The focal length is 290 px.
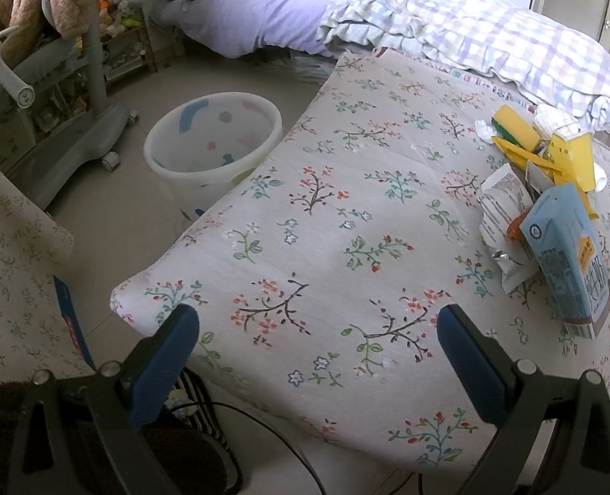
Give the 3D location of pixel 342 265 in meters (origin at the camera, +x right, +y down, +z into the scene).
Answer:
(0.027, 0.013, 0.206)

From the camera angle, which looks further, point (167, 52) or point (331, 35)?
point (167, 52)

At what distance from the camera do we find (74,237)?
62.0 cm

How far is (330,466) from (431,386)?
1.116ft

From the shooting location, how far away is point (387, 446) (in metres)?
0.135

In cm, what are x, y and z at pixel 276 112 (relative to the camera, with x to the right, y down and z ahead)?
(-3.9, -17.6, 34.4)

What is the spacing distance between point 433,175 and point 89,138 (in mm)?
1025

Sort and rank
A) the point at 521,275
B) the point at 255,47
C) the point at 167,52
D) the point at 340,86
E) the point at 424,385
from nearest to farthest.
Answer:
the point at 424,385 → the point at 521,275 → the point at 340,86 → the point at 255,47 → the point at 167,52

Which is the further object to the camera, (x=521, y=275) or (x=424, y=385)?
(x=521, y=275)

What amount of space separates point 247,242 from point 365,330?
0.357 feet

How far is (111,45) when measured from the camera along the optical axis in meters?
1.033

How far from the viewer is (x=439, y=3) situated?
38.4 centimetres

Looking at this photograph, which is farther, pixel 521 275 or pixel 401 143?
pixel 401 143

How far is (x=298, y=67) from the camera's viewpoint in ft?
3.140

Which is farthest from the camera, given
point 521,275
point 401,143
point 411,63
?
point 411,63

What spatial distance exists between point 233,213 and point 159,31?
69.45 inches

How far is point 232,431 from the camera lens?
1.279 ft

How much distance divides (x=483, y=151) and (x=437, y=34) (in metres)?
0.301

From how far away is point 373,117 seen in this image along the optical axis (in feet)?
1.033

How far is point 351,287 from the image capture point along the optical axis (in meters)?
0.196

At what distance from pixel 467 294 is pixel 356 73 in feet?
1.248

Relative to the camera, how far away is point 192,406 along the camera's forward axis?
0.375m

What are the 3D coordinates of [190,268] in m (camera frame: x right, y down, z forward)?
(-0.088, 0.017, 0.207)
